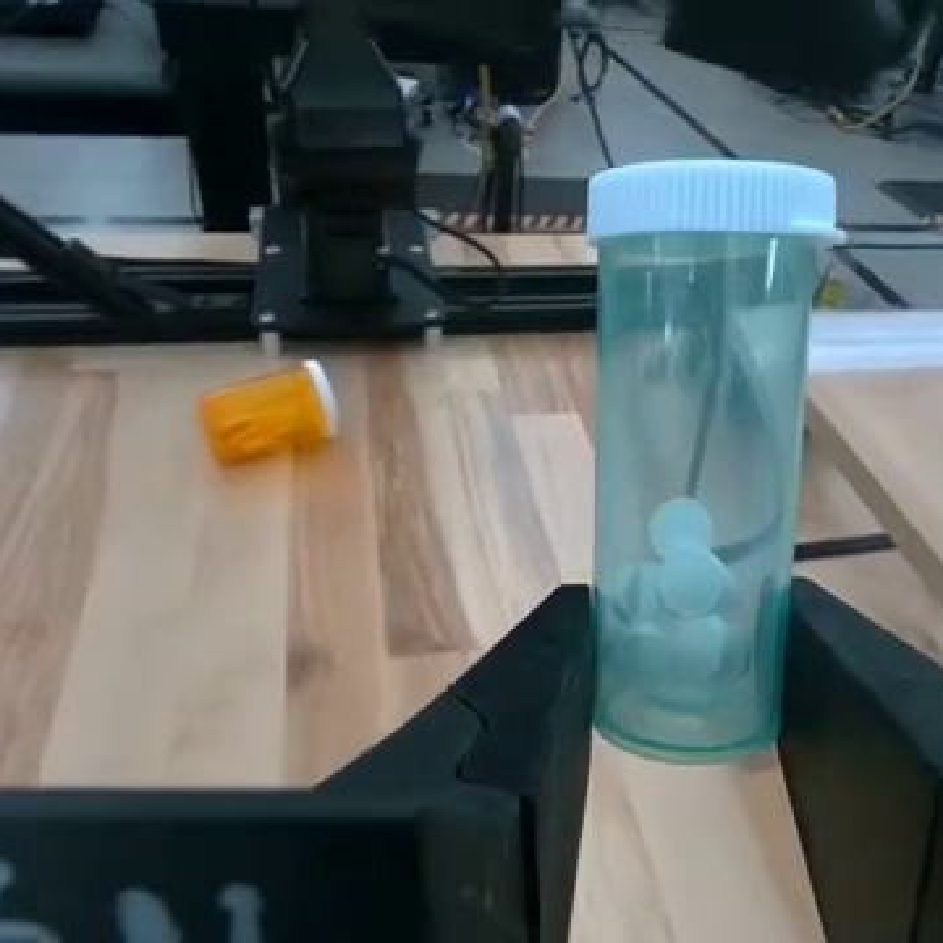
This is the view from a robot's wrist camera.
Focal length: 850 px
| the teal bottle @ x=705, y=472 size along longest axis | 65 mm |
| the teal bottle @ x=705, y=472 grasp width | 24 mm |
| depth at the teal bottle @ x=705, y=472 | 93 mm |
